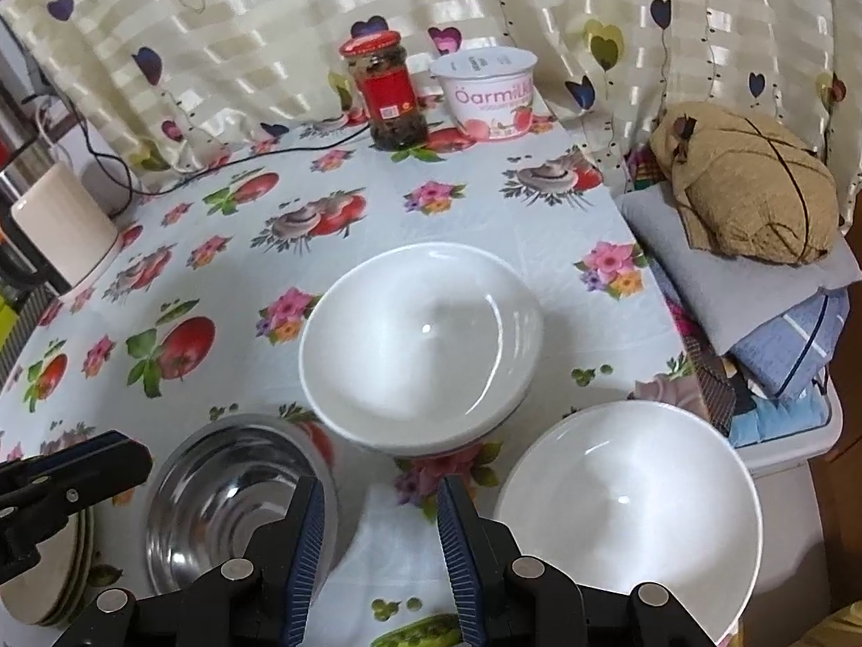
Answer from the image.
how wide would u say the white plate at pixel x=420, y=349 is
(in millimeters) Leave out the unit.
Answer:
109
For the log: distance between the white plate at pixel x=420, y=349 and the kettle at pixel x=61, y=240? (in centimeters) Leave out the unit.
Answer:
54.3
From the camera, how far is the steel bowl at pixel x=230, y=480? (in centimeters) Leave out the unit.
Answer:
24.2
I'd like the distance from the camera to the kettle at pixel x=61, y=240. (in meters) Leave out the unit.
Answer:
0.446
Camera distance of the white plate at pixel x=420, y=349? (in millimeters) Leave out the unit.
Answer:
214
